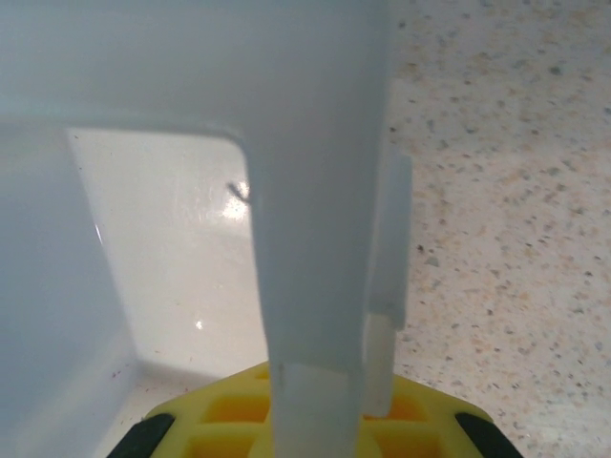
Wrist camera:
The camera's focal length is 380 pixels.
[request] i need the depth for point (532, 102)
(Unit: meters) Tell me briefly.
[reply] Maybe 0.134 meters.
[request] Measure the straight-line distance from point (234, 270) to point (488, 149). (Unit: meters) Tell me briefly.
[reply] Just about 0.114 meters.
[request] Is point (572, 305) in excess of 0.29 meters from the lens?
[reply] No.
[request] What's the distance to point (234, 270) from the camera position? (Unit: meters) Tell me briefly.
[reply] 0.166 meters, roughly.
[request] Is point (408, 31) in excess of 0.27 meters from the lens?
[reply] No.
